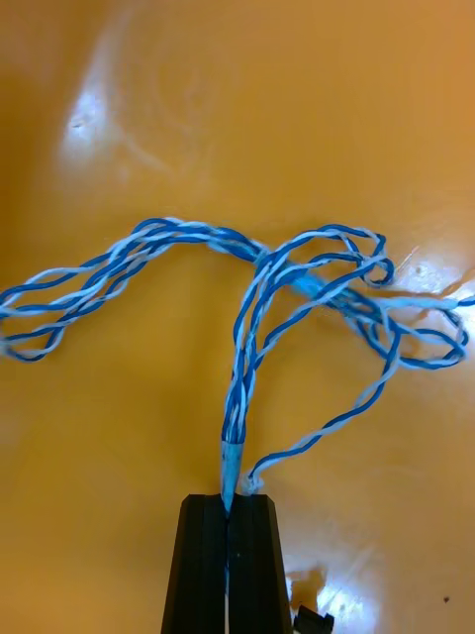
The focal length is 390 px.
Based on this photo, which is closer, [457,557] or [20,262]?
[20,262]

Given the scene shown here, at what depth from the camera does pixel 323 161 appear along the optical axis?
0.323 ft

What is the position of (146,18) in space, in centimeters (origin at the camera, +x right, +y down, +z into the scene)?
(-1.9, -7.0, 9.1)

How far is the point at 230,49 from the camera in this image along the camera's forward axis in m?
0.093

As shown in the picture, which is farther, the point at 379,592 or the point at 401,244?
the point at 379,592

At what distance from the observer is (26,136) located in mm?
95

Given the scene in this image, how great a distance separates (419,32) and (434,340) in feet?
0.254

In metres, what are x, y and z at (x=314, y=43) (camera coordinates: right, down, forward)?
(0.021, -0.066, 0.093)

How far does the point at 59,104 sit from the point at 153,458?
0.316 feet

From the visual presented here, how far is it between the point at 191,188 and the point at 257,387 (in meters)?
0.056

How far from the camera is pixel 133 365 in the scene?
0.107 meters

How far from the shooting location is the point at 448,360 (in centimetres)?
10.9

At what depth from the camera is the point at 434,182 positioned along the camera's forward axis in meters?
0.100

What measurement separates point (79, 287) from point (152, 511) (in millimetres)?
69

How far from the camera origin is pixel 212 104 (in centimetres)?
9.5

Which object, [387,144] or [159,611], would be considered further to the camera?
[159,611]

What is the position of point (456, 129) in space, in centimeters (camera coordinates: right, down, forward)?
(5.8, -4.7, 9.8)

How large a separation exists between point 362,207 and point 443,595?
0.126 metres

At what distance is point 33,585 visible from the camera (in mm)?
120

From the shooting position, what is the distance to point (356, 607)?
0.124 metres

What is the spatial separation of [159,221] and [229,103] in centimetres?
3.3
